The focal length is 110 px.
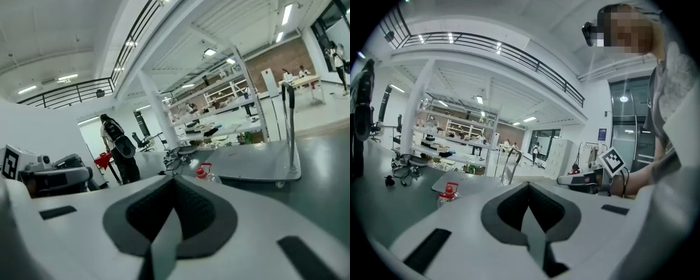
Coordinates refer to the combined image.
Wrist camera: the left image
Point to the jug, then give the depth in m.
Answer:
(204, 172), 0.851 m

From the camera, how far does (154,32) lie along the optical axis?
1567 millimetres

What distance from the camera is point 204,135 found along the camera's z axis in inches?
85.34

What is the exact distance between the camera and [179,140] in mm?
2746

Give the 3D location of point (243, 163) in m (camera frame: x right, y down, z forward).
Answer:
(0.750, 0.277, 1.122)

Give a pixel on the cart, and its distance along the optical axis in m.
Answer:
(254, 159), 1.070 m

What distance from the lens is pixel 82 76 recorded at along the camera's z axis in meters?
5.170

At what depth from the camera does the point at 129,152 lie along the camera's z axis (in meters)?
1.921

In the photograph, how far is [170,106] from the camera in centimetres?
244.9

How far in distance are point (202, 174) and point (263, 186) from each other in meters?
0.568

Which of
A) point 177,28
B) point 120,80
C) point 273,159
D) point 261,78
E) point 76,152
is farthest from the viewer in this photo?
point 261,78

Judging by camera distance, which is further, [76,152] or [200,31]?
[76,152]

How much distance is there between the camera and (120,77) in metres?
3.022

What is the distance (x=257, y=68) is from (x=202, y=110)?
539.8cm

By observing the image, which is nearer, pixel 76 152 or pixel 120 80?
pixel 76 152

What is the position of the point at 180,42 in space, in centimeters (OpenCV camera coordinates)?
(16.5, -249.4, 218.4)

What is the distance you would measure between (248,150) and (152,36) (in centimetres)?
270.1

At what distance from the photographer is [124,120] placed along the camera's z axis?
569.5cm

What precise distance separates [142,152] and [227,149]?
376.4cm
